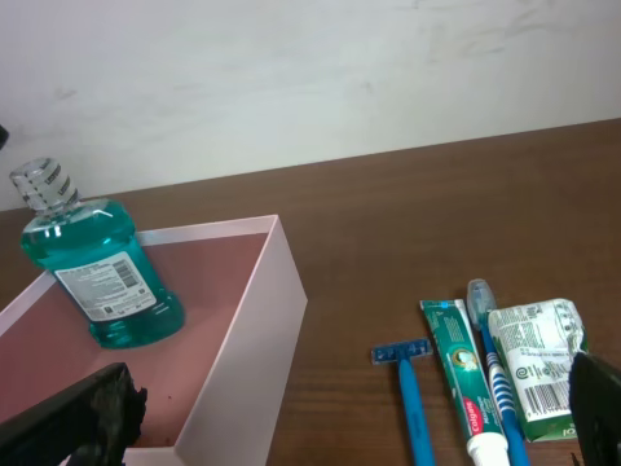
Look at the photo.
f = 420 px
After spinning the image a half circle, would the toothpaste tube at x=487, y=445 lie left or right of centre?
left
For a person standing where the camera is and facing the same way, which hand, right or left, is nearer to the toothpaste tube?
right
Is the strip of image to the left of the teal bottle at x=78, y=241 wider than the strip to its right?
no
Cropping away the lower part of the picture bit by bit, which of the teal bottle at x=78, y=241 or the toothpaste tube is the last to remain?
the teal bottle
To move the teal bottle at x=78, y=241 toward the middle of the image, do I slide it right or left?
right
